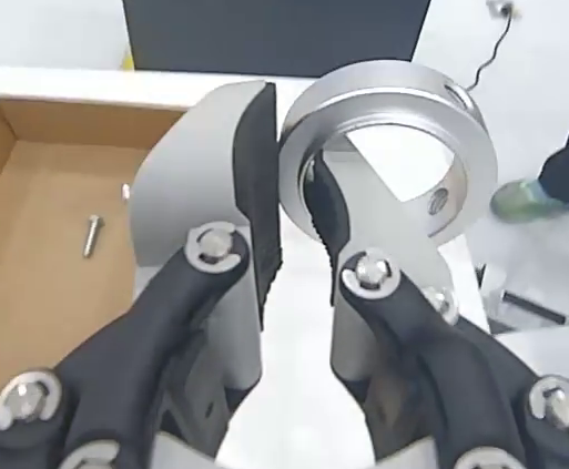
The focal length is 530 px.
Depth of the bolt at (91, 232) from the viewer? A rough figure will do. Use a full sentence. In camera coordinates, the bolt at (91, 232) has a depth of 53 cm.
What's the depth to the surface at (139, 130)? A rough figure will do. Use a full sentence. The surface at (139, 130) lies at roughly 57 cm from the camera.
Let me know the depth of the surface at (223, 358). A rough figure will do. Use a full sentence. From the viewpoint of this photo, the surface at (223, 358) is 10 cm away.
